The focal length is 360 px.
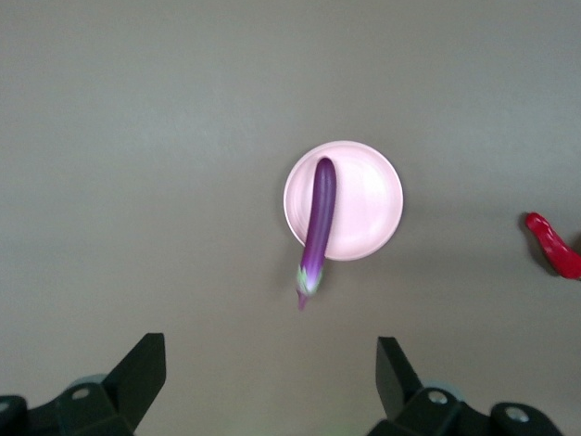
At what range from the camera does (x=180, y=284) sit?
66.7cm

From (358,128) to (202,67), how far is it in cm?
28.2

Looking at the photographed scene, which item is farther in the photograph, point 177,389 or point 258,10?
point 177,389

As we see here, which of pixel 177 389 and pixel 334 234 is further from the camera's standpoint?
pixel 177 389

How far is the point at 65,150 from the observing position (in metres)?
0.64

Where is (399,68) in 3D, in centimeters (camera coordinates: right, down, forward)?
(18.0, -24.6, 58.7)

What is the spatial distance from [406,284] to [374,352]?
14.3 cm

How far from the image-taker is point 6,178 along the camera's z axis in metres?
0.66

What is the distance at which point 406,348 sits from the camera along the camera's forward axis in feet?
2.15

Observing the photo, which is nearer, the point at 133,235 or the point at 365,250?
the point at 365,250

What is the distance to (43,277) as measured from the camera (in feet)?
2.24

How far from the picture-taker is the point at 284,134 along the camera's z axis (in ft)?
2.02

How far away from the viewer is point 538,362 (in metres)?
0.64

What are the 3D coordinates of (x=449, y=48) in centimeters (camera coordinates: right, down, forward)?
(25.8, -27.4, 57.7)

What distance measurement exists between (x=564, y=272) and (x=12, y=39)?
1017 millimetres

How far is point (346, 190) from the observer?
0.61 m

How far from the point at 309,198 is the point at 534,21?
452 mm
